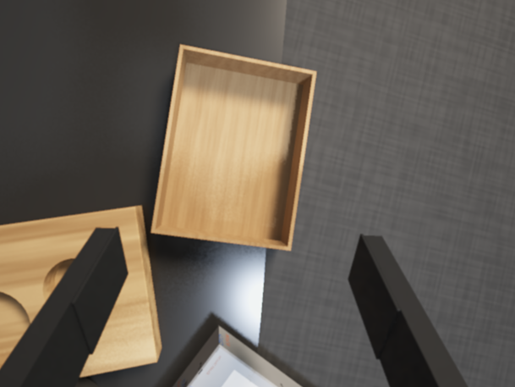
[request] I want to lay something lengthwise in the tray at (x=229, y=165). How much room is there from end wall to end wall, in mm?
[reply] 88
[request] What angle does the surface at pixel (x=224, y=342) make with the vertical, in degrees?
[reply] 1
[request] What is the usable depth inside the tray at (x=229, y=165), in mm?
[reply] 17
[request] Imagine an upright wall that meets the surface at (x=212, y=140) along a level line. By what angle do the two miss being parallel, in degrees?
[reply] 90
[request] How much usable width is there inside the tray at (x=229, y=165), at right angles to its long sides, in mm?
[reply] 65
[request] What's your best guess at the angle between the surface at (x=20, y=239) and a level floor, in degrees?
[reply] 0
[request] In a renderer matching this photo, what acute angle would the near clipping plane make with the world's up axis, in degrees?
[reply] 82
